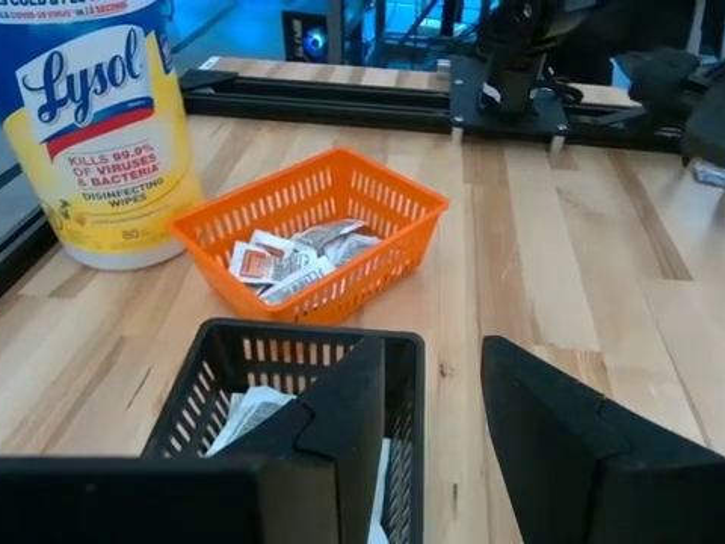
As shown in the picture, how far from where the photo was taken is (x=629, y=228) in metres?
0.41

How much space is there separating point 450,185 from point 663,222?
194mm

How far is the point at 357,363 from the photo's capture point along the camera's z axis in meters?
0.09

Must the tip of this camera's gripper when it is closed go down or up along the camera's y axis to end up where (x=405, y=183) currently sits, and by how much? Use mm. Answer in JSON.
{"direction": "up", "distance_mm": 85}

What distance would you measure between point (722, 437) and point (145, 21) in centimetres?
41.1

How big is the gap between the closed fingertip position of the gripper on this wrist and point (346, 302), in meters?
0.21

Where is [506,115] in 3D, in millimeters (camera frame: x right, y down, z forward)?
(158, -170, 525)

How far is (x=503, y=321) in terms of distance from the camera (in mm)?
333

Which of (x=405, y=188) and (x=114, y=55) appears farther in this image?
(x=405, y=188)

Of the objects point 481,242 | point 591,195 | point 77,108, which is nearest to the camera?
point 77,108

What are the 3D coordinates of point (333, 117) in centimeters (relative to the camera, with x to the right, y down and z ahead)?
(-3.2, -17.6, 56.1)

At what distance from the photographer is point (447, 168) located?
19.34 inches

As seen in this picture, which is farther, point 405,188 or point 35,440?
point 405,188

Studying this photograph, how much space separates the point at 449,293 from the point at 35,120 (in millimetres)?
280

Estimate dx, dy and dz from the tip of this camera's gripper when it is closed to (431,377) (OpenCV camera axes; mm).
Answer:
(26, 44, 190)

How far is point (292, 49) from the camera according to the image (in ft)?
7.92

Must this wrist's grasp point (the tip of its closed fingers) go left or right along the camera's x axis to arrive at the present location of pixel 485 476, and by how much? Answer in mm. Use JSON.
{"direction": "right", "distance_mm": 48}

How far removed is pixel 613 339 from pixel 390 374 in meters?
0.17

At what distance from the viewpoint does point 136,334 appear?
0.33 m

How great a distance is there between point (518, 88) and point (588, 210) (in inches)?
6.22

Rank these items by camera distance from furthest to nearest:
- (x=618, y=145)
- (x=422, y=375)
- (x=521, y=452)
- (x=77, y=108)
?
(x=618, y=145)
(x=77, y=108)
(x=422, y=375)
(x=521, y=452)

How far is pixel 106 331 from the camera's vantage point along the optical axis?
1.076 feet

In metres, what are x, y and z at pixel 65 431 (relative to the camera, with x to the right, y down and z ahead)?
(-0.161, 0.087, 0.273)

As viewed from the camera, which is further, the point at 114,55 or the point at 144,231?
the point at 144,231

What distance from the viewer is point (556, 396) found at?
2.89 inches

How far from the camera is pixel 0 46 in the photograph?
0.27m

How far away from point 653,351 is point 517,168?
0.24 metres
